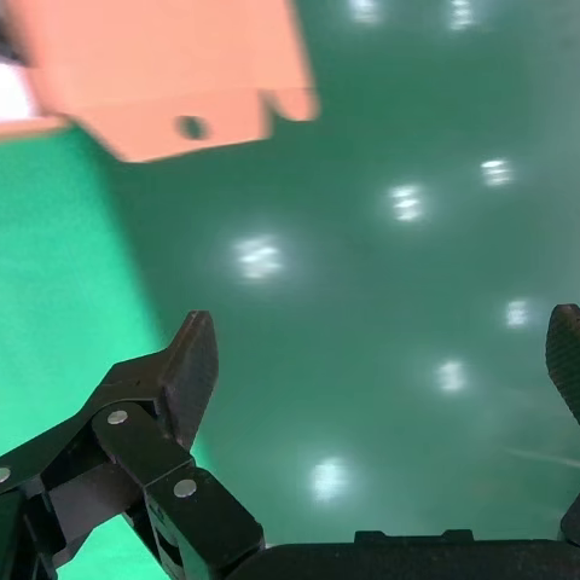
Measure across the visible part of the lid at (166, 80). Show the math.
True size ≈ 24.6 cm
Edges: (29, 80), (309, 80)
Apparent size = 309 - 29 = 280 px
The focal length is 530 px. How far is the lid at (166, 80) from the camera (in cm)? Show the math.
Distance from the camera = focal length × true size / apparent size = 530 × 24.6 / 280 = 46.6 cm
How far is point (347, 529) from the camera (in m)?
0.48
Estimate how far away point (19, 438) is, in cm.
35.2
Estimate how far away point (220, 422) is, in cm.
43.2
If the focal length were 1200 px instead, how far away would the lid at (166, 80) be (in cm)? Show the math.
Distance from the camera = focal length × true size / apparent size = 1200 × 24.6 / 280 = 105.4 cm
